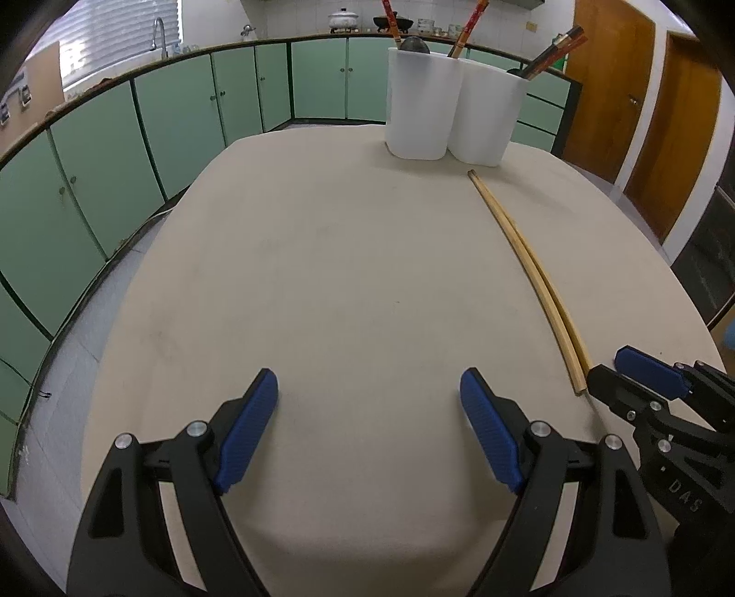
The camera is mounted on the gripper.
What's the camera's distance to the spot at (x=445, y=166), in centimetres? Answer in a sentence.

The distance between the lens and the spot at (x=445, y=166) is 27.4 centimetres.

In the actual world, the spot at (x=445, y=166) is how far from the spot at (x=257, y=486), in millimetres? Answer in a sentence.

From the spot at (x=445, y=166) to the spot at (x=257, y=486) it is 314 millimetres.

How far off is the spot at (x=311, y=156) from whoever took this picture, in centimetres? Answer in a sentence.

In camera coordinates, the spot at (x=311, y=156) has a depth of 27.9 centimetres.

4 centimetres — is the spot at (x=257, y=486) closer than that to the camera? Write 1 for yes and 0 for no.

0

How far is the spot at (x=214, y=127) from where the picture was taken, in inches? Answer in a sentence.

The distance between the lens and the spot at (x=214, y=127) is 46.2 inches.

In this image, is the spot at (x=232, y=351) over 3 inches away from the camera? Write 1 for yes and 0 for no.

1

